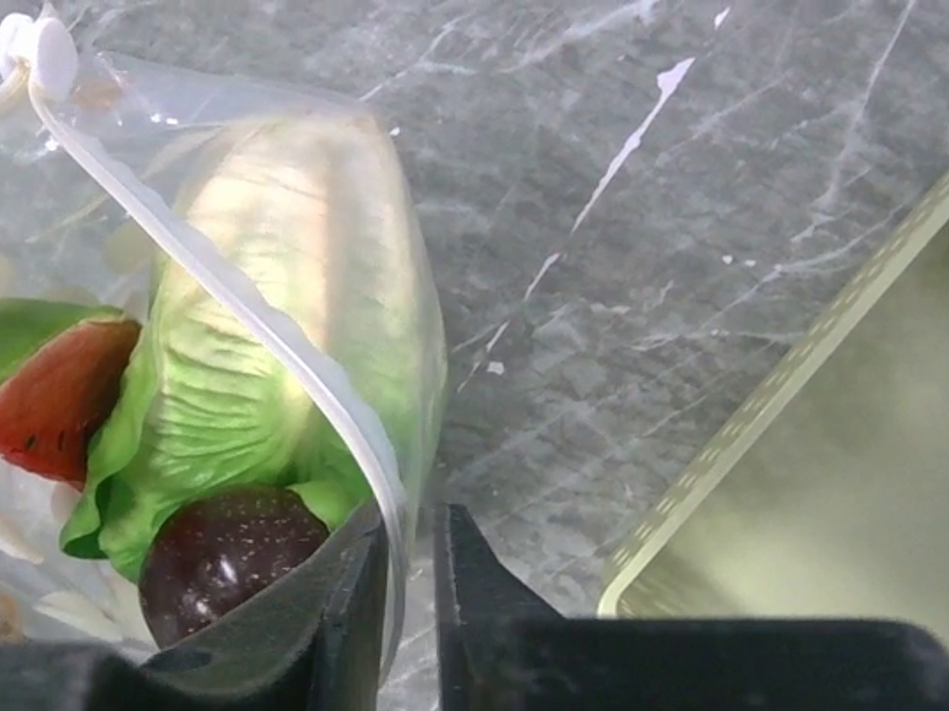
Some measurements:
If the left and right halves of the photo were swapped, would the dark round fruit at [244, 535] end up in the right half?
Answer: yes
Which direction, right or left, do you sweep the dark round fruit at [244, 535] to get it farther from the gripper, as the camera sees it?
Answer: left
